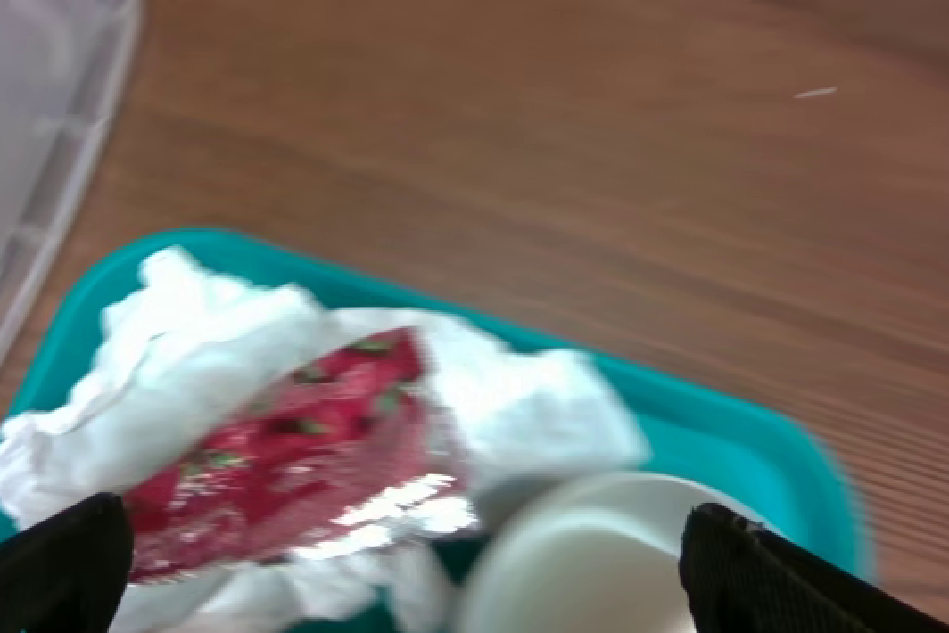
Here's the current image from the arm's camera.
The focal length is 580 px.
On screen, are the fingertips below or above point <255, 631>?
Above.

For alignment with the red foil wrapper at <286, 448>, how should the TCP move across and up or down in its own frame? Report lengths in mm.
Left 36 millimeters; down 39 millimeters.

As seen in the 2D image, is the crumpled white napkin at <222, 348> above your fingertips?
Yes.

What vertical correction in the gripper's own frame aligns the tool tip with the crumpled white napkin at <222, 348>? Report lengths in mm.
Down 27 millimeters.

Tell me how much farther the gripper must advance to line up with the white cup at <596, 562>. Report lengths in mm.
~46 millimeters.

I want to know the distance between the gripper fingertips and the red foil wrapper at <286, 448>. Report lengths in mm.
~87 millimeters.

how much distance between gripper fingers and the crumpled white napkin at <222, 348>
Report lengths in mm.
~132 millimeters.

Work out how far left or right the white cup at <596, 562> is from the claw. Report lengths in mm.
Right 54 millimeters.

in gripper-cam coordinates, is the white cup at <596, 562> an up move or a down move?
Down.

